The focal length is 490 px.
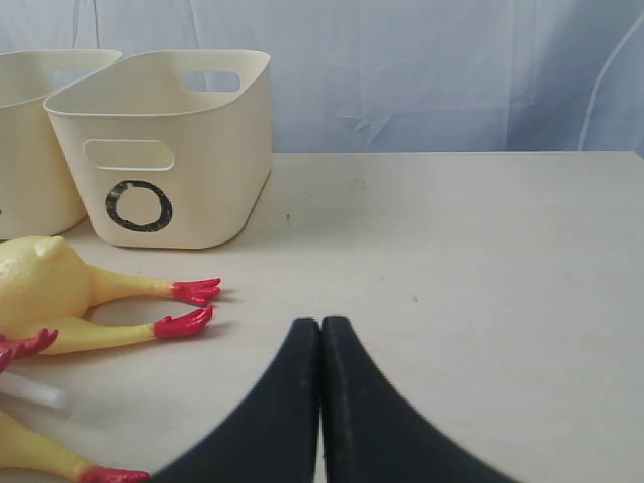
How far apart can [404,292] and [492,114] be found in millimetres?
435

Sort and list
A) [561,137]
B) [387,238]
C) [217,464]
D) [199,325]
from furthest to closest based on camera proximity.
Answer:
[561,137], [387,238], [199,325], [217,464]

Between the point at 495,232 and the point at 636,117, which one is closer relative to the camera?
the point at 495,232

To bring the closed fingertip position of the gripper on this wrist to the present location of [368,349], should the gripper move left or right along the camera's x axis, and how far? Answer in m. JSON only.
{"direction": "right", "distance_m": 0.037}

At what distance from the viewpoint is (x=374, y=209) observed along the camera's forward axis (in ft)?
1.82

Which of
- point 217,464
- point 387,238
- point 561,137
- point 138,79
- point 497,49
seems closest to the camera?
point 217,464

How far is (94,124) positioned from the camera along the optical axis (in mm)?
417

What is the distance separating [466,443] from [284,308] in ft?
0.57

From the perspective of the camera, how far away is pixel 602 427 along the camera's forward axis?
0.31 m

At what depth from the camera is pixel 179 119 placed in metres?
0.41

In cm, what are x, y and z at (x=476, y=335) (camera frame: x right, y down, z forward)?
(12.0, 8.8, 38.1)

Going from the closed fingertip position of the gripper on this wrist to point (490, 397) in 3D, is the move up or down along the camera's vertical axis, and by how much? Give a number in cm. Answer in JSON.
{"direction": "down", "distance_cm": 8.6}

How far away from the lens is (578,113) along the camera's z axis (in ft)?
2.43

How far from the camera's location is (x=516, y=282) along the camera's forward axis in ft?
1.43

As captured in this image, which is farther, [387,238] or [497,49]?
[497,49]

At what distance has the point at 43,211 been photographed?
1.663ft

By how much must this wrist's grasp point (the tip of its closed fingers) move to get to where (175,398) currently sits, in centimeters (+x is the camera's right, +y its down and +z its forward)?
(-9.7, 8.9, 21.9)

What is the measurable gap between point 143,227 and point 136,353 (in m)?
0.14

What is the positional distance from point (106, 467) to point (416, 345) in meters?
0.22

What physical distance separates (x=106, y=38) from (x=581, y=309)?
28.97 inches

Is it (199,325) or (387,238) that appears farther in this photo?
(387,238)

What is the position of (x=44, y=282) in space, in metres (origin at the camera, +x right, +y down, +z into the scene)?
(-0.199, 0.045, 0.361)

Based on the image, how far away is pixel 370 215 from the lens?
1.783ft

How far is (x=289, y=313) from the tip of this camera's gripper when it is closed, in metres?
0.29

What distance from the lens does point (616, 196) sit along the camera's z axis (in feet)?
1.84

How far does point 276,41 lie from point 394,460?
0.74m

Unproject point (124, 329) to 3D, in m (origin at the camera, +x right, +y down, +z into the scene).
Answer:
(-0.148, 0.083, 0.377)
